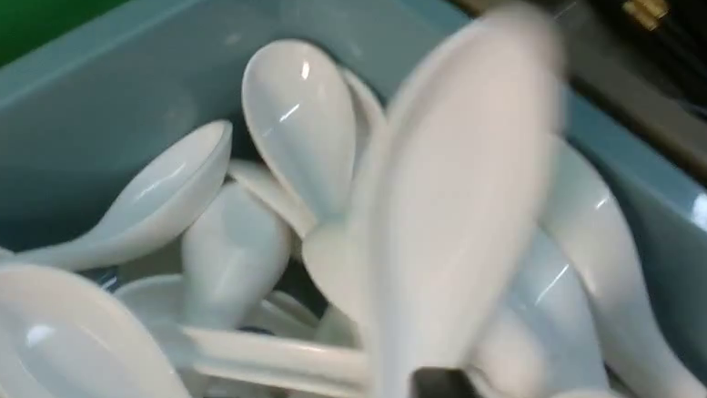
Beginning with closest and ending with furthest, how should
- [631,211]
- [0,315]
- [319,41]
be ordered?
[0,315], [631,211], [319,41]

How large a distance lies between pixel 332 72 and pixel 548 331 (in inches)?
4.75

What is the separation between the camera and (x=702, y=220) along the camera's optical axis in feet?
0.755

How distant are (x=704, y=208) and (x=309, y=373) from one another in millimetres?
115

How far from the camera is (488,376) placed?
19.2cm

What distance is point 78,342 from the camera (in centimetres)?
20.5

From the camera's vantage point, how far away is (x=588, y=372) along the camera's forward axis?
20.5cm

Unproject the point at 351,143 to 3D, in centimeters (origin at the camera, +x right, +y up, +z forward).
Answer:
(-0.1, 1.7, 25.8)

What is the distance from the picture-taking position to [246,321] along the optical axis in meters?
0.227

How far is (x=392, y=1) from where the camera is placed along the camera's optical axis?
0.271 meters

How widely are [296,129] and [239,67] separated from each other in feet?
0.121

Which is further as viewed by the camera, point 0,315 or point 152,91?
point 152,91

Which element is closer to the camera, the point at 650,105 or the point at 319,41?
the point at 650,105

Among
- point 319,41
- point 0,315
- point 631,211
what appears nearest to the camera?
point 0,315

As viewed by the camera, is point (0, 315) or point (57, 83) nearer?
point (0, 315)

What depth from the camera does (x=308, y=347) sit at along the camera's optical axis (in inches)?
8.28

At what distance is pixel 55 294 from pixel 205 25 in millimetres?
108

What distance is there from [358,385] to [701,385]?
96 millimetres

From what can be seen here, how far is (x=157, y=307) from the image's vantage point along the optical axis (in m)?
0.225

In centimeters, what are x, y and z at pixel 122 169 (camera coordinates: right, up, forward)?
(-7.8, 1.0, 27.3)

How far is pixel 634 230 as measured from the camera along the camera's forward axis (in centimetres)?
24.4

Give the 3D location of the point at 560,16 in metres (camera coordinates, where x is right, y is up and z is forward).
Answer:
(0.093, 0.082, 0.383)

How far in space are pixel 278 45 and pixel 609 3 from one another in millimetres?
176
